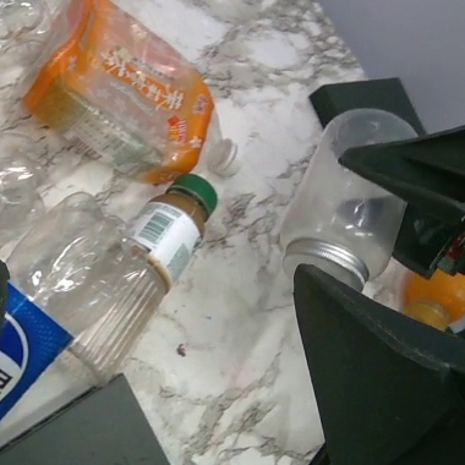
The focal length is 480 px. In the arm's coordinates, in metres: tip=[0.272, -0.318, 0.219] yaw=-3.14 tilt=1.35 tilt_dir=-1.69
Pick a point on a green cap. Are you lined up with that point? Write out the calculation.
Green cap: at (190, 184)
Spot straight below the gripper: (45, 338)
Error right in the picture ≈ 0.108 m
Error up in the picture ≈ 0.133 m
Picture right, in the arm's axes = (cos(yaw), sin(yaw)) = (cos(-3.14), sin(-3.14)) = (-1.000, -0.002)
Picture up, in the arm's axes = (-sin(yaw), cos(yaw)) = (0.002, -1.000)
Move = error right × picture right + error up × picture up = 0.108 × (-1.000, -0.002) + 0.133 × (0.002, -1.000) = (-0.108, -0.133) m
New position = tip + move = (0.272, -0.318) + (-0.108, -0.133) = (0.164, -0.451) m
Distance to move = √((-0.108)² + (-0.133)²) = 0.171 m
Lined up (within 0.02 m)? 0.171 ≥ 0.02, so no
